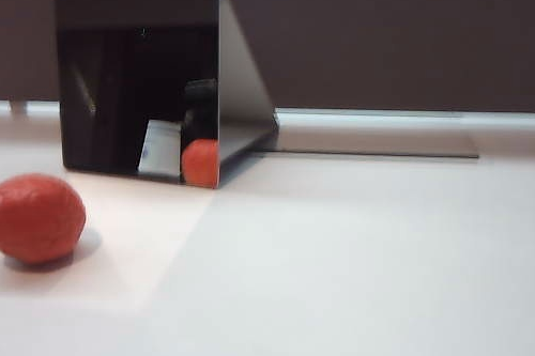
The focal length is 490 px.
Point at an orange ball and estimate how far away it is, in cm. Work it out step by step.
Location: (33, 212)
Opposite edges: (16, 258), (49, 175)
Size in the image = √((49 - 16)² + (258 - 175)²) = 89 px
True size ≈ 6.9 cm
Depth = focal length × true size / size in the image = 490 × 6.9 / 89 = 38.0 cm
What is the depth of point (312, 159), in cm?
61.1
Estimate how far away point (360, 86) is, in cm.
70.8
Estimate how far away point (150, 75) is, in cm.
52.8
